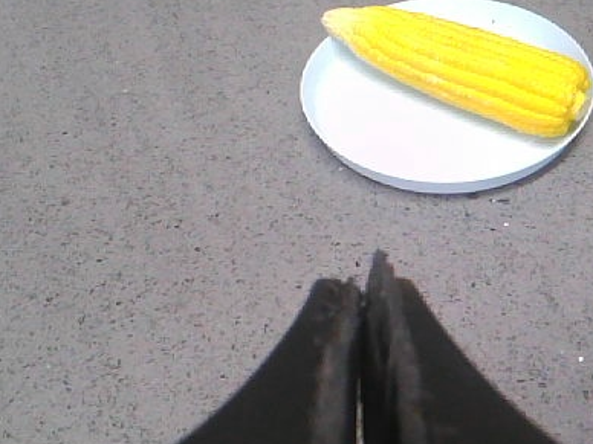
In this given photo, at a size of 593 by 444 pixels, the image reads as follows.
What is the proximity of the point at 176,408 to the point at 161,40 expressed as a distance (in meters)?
0.302

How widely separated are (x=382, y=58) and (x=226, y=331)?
0.647ft

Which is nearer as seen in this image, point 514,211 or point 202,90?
point 514,211

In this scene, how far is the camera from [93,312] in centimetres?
40.3

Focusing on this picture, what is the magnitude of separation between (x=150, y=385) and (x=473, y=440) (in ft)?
1.025

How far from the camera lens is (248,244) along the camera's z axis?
0.417m

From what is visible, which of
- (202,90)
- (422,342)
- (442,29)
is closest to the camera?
(422,342)

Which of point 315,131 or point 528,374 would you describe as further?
point 315,131

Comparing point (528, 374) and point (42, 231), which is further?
point (42, 231)

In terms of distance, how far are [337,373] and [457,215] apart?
329 mm

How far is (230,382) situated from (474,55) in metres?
0.229

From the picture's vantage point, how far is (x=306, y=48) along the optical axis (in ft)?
1.743

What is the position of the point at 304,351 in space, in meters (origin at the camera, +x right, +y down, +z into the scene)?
(0.001, 0.016, 0.097)

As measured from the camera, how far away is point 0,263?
1.426 ft

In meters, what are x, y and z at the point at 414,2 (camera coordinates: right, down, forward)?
(0.083, -0.156, 0.516)

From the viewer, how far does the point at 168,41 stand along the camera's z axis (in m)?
0.558

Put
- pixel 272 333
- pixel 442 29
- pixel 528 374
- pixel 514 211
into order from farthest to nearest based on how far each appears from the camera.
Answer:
pixel 442 29 → pixel 514 211 → pixel 272 333 → pixel 528 374

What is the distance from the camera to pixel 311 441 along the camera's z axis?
0.074m

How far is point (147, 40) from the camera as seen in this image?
56.3cm

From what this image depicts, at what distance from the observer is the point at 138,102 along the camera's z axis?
1.687ft

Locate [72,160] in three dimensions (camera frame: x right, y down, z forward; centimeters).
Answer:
(-13.9, -3.9, 48.4)

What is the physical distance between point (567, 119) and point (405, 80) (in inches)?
4.08

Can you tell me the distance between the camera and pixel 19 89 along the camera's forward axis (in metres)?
0.543
